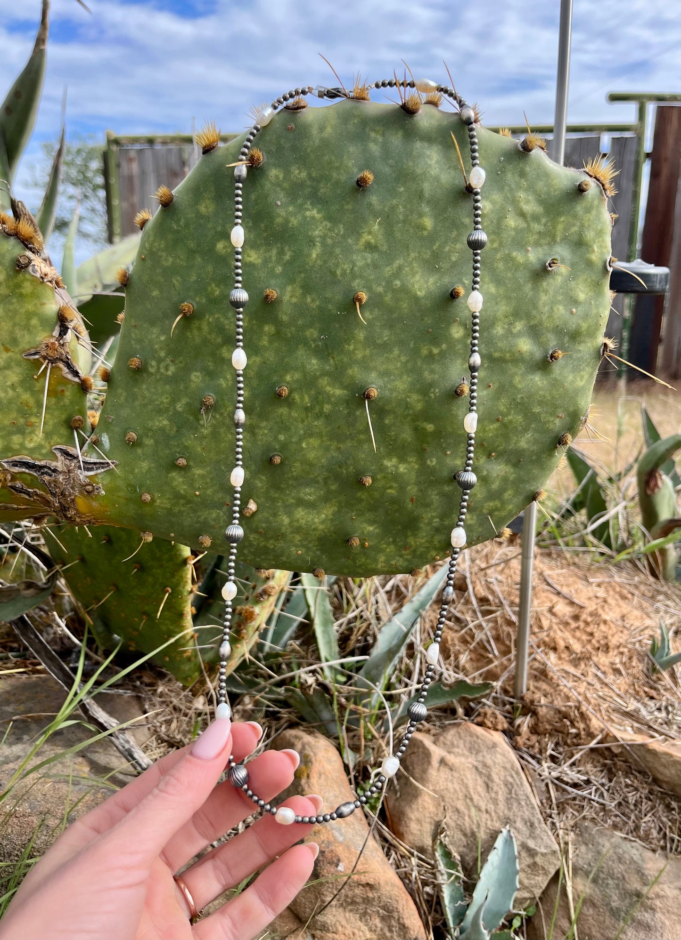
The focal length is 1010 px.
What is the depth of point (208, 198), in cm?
49.0
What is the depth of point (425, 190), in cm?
48.5
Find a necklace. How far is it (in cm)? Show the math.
Pixel: (459, 479)
Opposite edges: (324, 818), (391, 79)
Apparent size = sqrt((391 - 324)**2 + (818 - 79)**2) = 742 px
Actual size ~ 37.2 cm
Depth = focal length * actual size / apparent size = 1010 * 37.2 / 742 = 50.6 cm
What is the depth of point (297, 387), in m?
0.50
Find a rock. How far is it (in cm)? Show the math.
Pixel: (472, 803)
Opposite edges: (408, 748), (553, 872)
Apparent size = sqrt((553 - 408)**2 + (872 - 748)**2) = 191 px
Actual size ~ 12.9 cm
Depth = focal length * actual size / apparent size = 1010 * 12.9 / 191 = 68.2 cm
